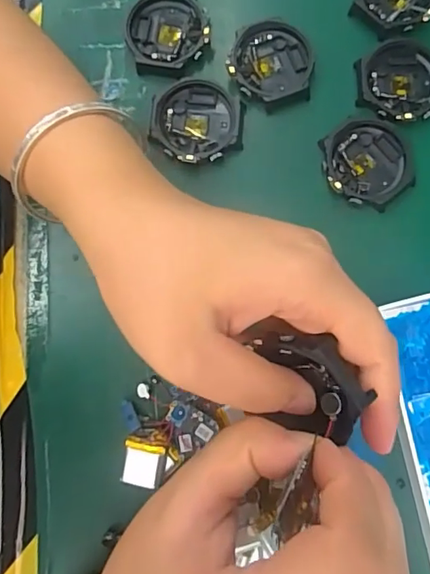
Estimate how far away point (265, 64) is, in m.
0.288
